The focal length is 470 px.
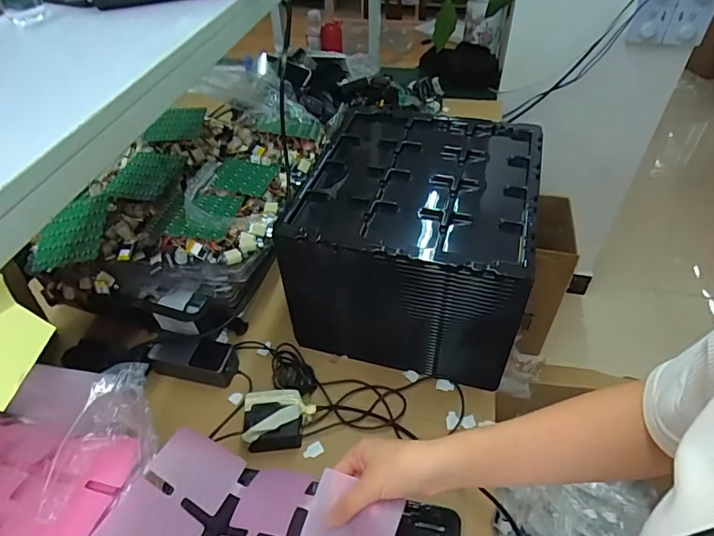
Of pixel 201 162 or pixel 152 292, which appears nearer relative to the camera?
pixel 152 292

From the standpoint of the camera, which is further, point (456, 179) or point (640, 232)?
point (640, 232)

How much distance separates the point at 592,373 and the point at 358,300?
0.74 meters

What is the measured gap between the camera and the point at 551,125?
1.25 metres

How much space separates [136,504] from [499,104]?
126.8cm

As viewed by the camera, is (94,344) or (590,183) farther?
(590,183)

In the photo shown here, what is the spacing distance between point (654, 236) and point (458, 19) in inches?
40.10

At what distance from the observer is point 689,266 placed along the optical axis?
5.771ft

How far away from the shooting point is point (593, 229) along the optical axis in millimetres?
1550

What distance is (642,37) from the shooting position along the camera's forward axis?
1.08 m

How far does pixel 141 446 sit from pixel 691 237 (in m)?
1.93

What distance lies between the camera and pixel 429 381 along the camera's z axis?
719mm

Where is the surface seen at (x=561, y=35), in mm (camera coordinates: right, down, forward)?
(487, -555, 1114)

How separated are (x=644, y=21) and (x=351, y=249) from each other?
969 millimetres

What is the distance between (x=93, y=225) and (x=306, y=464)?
48.4 centimetres

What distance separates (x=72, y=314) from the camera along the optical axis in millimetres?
785

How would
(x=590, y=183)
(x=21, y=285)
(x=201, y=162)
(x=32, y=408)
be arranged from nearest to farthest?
(x=32, y=408), (x=21, y=285), (x=201, y=162), (x=590, y=183)

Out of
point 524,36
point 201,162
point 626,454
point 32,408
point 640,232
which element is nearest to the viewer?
point 626,454

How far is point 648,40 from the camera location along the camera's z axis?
108.8 centimetres

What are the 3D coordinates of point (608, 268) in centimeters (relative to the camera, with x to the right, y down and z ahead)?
(90.7, 0.1, 168.2)

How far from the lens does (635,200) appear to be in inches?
60.72

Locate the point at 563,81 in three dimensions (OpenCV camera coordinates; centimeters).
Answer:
(54.1, -48.9, 122.4)

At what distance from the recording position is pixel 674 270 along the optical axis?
1747mm
